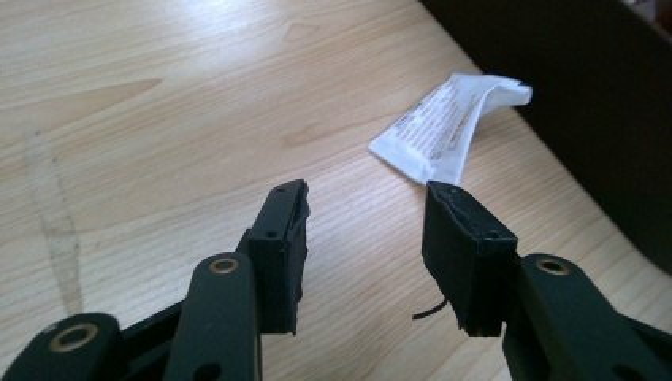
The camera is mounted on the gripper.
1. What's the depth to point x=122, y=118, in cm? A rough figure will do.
15
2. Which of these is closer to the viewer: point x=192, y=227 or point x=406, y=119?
point x=192, y=227
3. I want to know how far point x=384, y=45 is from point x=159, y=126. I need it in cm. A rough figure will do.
12
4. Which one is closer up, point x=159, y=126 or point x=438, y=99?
point x=159, y=126
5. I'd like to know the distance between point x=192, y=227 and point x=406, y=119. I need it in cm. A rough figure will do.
11
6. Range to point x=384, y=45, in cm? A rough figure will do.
19
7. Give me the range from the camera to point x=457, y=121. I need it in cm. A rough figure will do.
16
